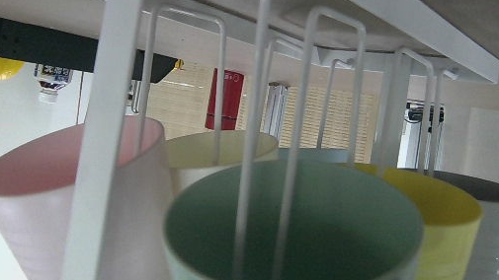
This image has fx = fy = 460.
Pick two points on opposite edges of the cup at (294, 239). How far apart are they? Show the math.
Physical size ~ 8.1 cm
Edge pixels: (165, 239), (421, 239)
Size in pixels = 421 - 165 = 256 px
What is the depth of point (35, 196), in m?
0.162
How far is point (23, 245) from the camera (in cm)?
17.3
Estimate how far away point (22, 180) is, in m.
0.191
